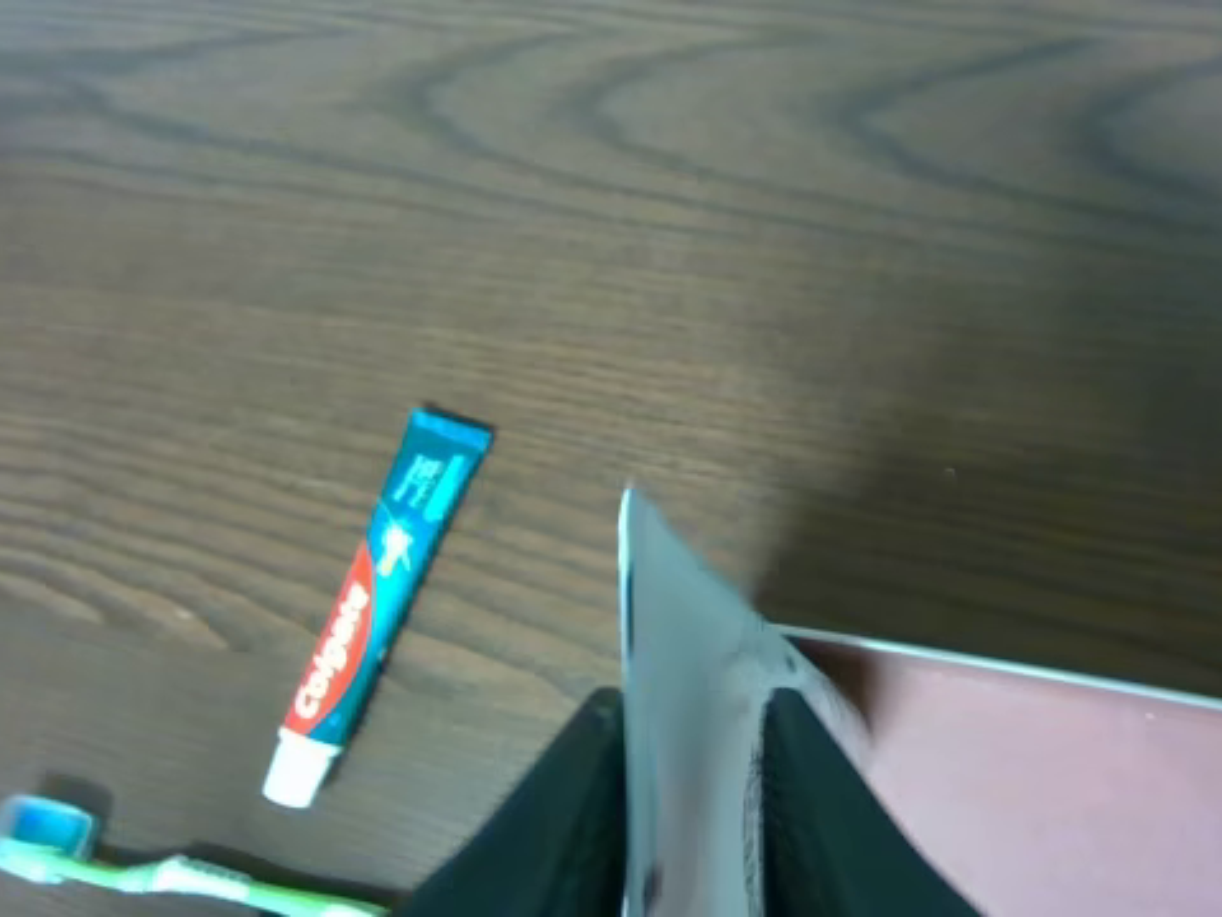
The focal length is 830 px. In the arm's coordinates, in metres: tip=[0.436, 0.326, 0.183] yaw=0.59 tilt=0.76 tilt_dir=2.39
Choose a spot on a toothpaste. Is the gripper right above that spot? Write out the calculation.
Toothpaste: pixel (446, 441)
Where the gripper would land: (688, 757)
Error right in the picture ≈ -0.134 m
Error up in the picture ≈ 0.104 m
Picture right, in the arm's axes = (cos(yaw), sin(yaw)) = (cos(0.59), sin(0.59)) = (0.831, 0.556)
Picture up, in the arm's axes = (-sin(yaw), cos(yaw)) = (-0.556, 0.831)
Move = error right × picture right + error up × picture up = -0.134 × (0.831, 0.556) + 0.104 × (-0.556, 0.831) = (-0.169, 0.012) m
New position = tip + move = (0.436, 0.326) + (-0.169, 0.012) = (0.267, 0.338) m
Distance to move = √((-0.169)² + 0.012²) = 0.169 m
Lined up (within 0.02 m)? 0.169 ≥ 0.02, so no
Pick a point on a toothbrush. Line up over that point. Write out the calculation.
Toothbrush: pixel (39, 836)
Where the gripper would land: (688, 757)
Error right in the picture ≈ -0.283 m
Error up in the picture ≈ -0.040 m
Picture right, in the arm's axes = (cos(yaw), sin(yaw)) = (cos(0.59), sin(0.59)) = (0.831, 0.556)
Picture up, in the arm's axes = (-sin(yaw), cos(yaw)) = (-0.556, 0.831)
Move = error right × picture right + error up × picture up = -0.283 × (0.831, 0.556) + (-0.040) × (-0.556, 0.831) = (-0.213, -0.191) m
New position = tip + move = (0.436, 0.326) + (-0.213, -0.191) = (0.223, 0.135) m
Distance to move = √((-0.213)² + (-0.191)²) = 0.286 m
Lined up already (within 0.02 m)? 0.286 ≥ 0.02, so no
